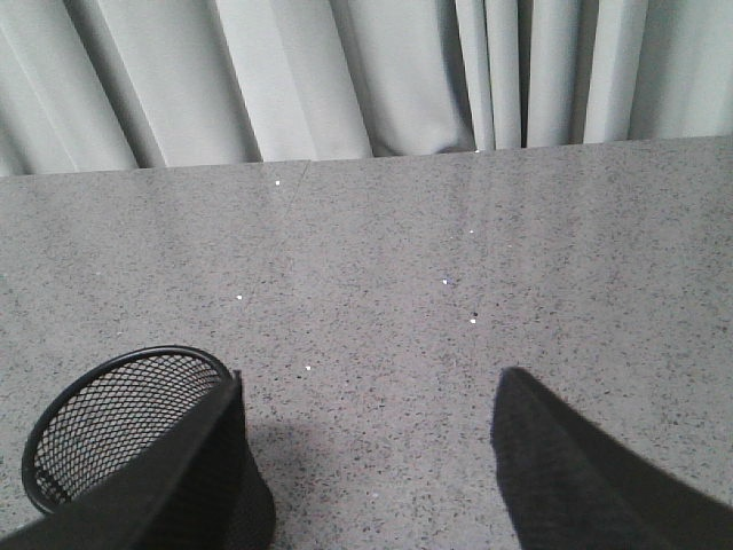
Give me the depth of the spot at (32, 122). 67 cm
Of the spot at (616, 71) and the spot at (592, 401), which lies nearer to the camera? the spot at (592, 401)
How far from the camera would you say the spot at (526, 174) is? 55 cm
I want to know how far the spot at (84, 394) is from the camera. 27 cm
